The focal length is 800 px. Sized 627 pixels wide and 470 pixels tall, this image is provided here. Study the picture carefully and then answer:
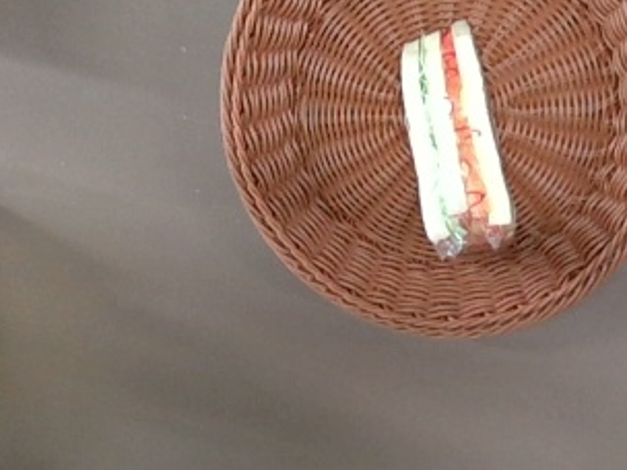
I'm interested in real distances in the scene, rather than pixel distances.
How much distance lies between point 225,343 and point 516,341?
22.7 cm

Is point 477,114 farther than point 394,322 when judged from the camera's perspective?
No

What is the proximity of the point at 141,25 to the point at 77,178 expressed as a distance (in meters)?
0.13

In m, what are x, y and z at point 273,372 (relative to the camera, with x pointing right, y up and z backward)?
(-0.030, -0.109, -0.639)

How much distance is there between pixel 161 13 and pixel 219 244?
0.548 ft

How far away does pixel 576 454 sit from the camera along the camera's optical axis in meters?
0.59

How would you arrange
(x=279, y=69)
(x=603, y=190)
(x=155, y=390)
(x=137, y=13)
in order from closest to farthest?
(x=603, y=190), (x=279, y=69), (x=137, y=13), (x=155, y=390)

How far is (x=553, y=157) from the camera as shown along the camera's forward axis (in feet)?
1.74

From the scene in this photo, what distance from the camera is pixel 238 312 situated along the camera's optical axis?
0.64 m

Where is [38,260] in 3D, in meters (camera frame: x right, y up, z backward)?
(-0.210, -0.022, -0.669)

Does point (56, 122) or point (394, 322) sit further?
point (56, 122)

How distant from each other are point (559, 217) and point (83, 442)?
1.433 ft

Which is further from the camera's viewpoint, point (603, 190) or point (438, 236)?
point (603, 190)

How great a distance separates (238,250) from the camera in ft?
2.04

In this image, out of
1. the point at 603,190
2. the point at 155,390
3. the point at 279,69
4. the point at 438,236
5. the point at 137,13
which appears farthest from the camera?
the point at 155,390

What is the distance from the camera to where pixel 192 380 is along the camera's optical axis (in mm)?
659

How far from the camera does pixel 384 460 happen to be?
631 mm

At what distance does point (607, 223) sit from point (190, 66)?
1.023 ft

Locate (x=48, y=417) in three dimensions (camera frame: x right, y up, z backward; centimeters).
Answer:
(-21.7, -15.4, -70.1)

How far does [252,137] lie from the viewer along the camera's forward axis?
0.55 meters

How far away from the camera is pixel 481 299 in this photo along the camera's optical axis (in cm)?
54.1

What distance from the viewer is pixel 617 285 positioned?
551 mm

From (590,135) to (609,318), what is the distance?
0.448 ft
